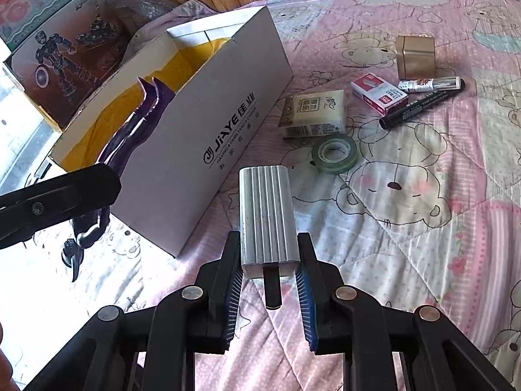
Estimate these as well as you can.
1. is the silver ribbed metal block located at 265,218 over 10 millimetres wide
yep
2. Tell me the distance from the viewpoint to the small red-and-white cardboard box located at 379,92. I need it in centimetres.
30 centimetres
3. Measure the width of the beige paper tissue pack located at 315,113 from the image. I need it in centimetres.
8 centimetres
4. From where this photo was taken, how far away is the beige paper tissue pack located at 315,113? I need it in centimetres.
30 centimetres
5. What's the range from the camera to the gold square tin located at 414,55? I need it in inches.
11 inches
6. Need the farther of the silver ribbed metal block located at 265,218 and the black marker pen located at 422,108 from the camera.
the black marker pen
